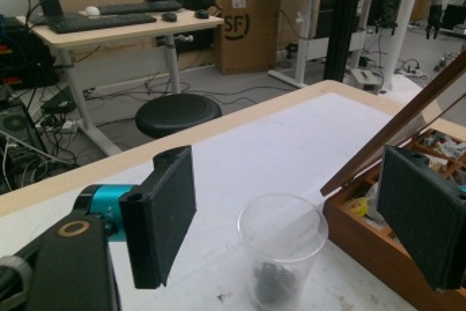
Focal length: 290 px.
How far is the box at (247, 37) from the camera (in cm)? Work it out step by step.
Physical size ≈ 55.5 cm
Endpoints: (214, 37), (277, 37)
Size in the image = 277 − 214 = 63 px
Depth = focal length × physical size / size in the image = 290 × 55.5 / 63 = 255.5 cm
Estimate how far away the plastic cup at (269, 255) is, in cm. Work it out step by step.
Physical size ≈ 9.8 cm
Endpoints: (251, 298), (296, 197)
Size in the image = √((296 − 251)² + (298 − 197)²) = 111 px
Depth = focal length × physical size / size in the image = 290 × 9.8 / 111 = 25.6 cm
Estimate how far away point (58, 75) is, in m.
2.321
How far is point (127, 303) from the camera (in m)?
0.266
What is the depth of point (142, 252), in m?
0.072
